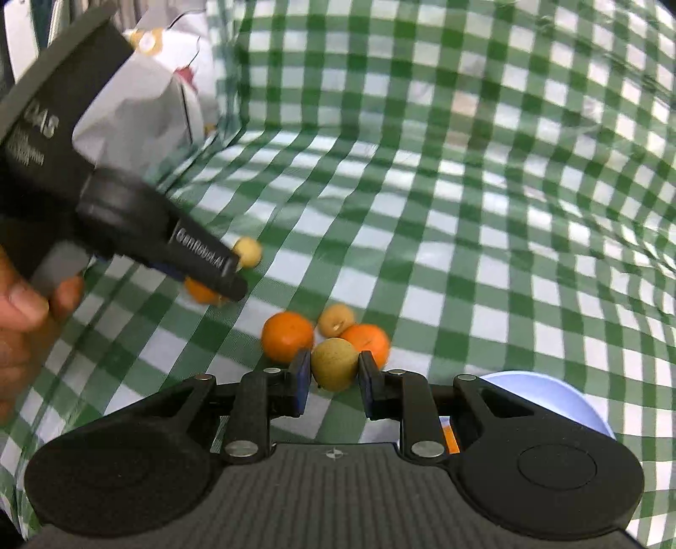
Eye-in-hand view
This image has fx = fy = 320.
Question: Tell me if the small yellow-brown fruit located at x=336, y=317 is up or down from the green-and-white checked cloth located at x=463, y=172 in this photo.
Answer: down

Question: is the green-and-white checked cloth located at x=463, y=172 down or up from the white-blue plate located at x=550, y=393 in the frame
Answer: up

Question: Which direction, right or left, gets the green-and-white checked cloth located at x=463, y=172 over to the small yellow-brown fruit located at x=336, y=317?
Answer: left

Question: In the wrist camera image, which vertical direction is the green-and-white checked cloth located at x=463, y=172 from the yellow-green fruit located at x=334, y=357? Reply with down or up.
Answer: up

